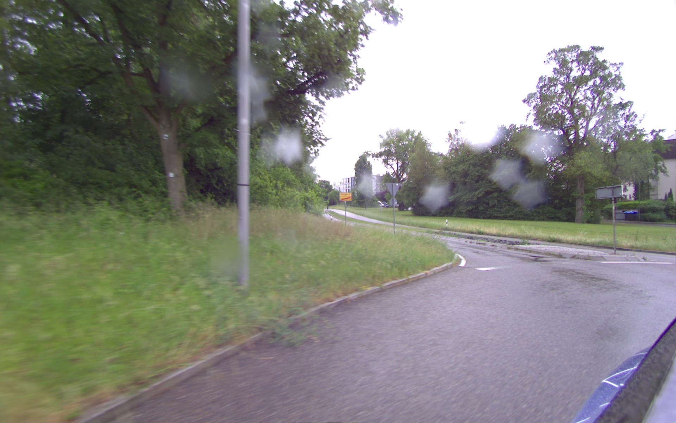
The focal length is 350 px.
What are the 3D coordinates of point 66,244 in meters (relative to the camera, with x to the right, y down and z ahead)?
(-4.03, 0.53, 5.27)

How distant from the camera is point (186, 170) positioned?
10.7 meters

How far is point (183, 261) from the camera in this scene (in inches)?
207

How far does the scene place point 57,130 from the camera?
15.9 meters

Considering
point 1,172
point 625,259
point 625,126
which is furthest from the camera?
point 625,126

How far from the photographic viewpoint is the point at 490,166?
56.1 metres

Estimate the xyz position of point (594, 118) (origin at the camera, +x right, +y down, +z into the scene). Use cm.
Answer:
(3517, -1151, 4710)

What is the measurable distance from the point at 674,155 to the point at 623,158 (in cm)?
3546

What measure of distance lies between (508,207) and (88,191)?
51190mm

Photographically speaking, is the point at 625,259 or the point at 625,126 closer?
the point at 625,259

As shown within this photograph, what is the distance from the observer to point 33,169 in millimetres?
10648

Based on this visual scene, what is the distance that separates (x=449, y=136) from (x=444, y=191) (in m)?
9.42

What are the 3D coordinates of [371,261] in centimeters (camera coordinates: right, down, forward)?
(81, 111, 747)

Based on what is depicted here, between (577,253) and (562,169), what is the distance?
130 ft

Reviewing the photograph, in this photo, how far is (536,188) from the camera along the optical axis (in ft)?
175

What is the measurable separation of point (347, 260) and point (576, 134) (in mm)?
45568

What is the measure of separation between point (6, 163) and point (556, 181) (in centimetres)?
5481

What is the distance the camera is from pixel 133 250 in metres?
5.30

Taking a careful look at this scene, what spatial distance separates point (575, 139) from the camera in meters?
43.9

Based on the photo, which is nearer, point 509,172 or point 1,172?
point 1,172

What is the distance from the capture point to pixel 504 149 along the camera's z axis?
55156 mm

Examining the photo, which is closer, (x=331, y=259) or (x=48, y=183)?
(x=331, y=259)

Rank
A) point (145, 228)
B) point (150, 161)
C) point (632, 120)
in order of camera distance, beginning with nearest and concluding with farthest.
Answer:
point (145, 228)
point (150, 161)
point (632, 120)
